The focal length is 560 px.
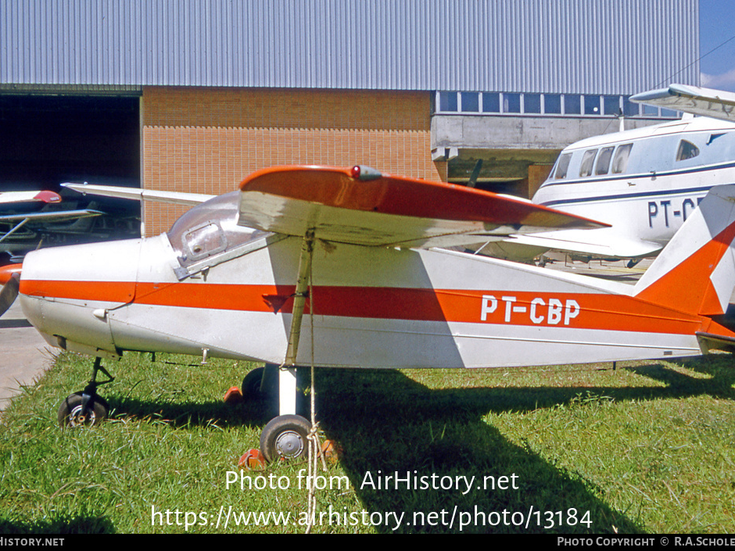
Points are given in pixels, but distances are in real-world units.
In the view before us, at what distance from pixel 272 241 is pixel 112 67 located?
18.2 m

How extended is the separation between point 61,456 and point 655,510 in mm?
3846

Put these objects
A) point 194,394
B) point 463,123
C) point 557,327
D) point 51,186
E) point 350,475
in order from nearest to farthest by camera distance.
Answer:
point 350,475 → point 557,327 → point 194,394 → point 463,123 → point 51,186

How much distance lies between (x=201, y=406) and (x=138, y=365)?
1.78 m

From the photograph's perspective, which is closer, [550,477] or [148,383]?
[550,477]

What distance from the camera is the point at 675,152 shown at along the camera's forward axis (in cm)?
809

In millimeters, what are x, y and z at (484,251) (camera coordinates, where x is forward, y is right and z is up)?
(9900, 2076, 430)

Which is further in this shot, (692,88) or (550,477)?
(692,88)

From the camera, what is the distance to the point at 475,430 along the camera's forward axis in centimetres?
458

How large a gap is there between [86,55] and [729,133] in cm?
1914

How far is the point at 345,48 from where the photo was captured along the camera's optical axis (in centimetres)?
1966

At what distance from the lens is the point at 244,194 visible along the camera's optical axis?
2.39m

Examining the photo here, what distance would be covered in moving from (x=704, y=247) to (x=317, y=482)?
4046mm

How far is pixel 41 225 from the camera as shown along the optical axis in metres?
22.4

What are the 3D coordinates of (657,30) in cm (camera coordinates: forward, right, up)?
(2111, 1103, 932)

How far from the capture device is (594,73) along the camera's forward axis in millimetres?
20692

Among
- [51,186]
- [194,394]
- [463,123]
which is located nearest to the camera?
[194,394]

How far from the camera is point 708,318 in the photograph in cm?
510

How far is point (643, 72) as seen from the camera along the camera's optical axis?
21.0 meters

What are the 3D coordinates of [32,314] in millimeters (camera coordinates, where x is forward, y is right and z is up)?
(4040, -2415, -282)

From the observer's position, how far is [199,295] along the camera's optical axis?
161 inches

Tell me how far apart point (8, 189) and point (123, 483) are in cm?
3766

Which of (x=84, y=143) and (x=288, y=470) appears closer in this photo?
(x=288, y=470)
